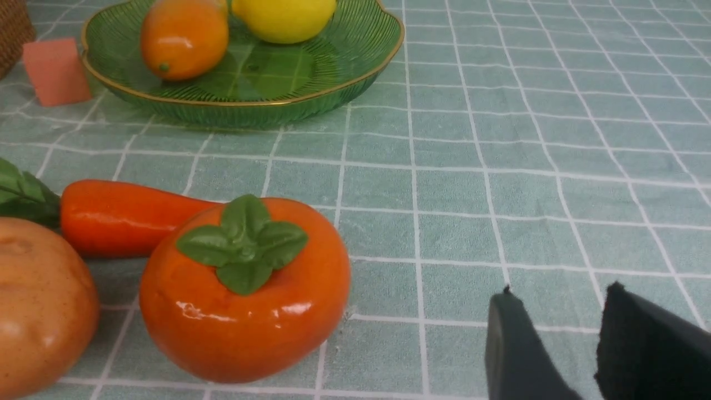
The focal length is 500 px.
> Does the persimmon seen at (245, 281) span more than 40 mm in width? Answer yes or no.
Yes
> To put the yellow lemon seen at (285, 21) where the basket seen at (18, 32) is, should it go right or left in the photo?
left
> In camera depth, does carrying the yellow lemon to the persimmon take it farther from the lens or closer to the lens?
closer
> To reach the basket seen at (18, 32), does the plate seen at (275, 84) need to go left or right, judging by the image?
left
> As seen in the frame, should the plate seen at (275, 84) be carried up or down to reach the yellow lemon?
up
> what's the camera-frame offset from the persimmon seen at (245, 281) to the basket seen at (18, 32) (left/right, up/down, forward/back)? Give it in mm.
251 to the left / 180 up / 235 forward
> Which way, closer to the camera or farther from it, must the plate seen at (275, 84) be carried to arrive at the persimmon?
closer
